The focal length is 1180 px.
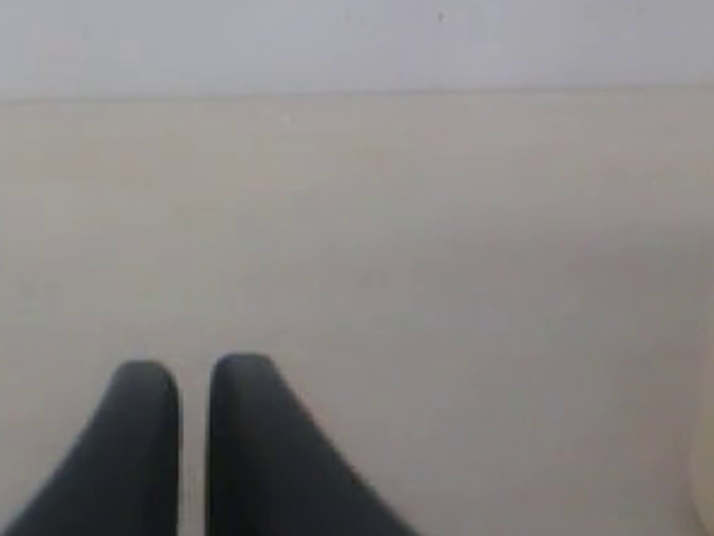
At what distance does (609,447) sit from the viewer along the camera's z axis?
0.44 m

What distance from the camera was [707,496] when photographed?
395mm

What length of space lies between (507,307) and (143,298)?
0.15 m

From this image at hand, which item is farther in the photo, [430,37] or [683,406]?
[430,37]

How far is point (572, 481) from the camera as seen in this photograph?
1.387 ft

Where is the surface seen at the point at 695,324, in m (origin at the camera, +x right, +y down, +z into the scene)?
(0.134, 0.022, 0.507)

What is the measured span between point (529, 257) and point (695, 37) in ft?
0.83

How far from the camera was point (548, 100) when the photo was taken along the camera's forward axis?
72.4 centimetres

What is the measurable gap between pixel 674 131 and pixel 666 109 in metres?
0.03

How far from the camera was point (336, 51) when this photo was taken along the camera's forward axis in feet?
2.29

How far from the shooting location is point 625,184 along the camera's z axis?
625 mm

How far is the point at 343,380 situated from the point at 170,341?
68 mm

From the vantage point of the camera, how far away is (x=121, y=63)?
0.68 metres

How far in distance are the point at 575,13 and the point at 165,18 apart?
0.24 m

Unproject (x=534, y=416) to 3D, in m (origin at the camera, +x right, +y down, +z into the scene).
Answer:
(0.063, 0.053, 0.451)

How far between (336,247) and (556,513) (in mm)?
182

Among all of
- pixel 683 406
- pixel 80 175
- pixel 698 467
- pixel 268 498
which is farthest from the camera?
pixel 80 175

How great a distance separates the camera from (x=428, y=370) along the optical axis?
1.539ft

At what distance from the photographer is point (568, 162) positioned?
646 millimetres

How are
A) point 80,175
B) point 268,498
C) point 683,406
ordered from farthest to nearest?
point 80,175 > point 683,406 > point 268,498

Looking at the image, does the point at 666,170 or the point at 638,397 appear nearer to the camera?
the point at 638,397

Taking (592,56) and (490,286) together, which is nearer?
(490,286)

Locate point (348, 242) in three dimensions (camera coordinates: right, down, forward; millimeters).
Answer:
(-4, -12, 556)
